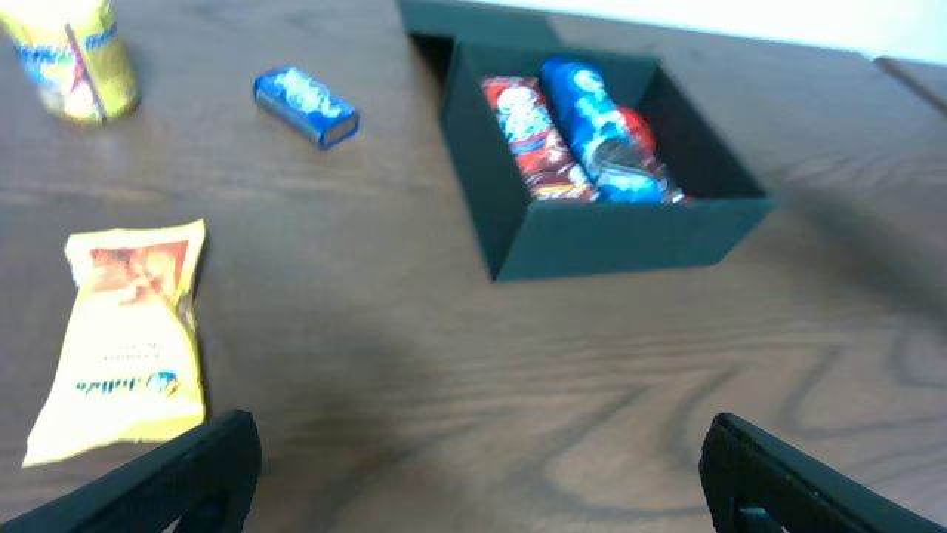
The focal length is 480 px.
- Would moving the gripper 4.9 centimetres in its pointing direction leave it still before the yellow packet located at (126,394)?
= yes
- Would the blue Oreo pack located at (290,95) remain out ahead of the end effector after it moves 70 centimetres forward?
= no
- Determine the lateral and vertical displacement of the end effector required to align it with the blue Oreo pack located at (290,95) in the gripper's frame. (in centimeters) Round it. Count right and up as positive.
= (-14, +3)
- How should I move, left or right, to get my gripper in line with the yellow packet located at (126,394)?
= left
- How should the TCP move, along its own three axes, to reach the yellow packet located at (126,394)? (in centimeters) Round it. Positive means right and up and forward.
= (-16, -7, +10)
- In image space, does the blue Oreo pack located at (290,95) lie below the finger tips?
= no
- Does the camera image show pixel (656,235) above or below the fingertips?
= above
